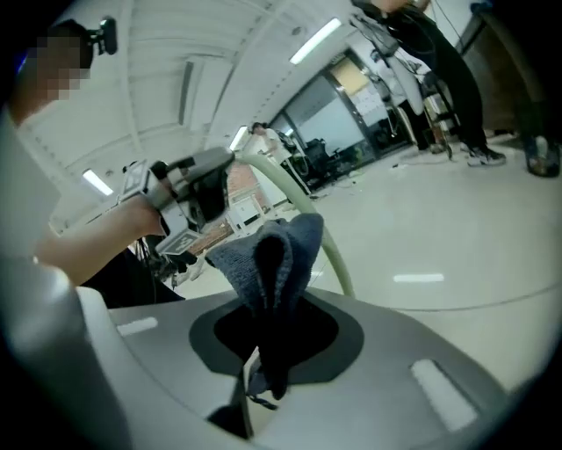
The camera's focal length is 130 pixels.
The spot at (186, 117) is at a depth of 1.88m.
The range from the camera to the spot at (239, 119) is 3.18m.
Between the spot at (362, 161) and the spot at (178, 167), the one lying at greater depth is the spot at (362, 161).
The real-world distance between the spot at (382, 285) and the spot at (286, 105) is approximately 4.69m.
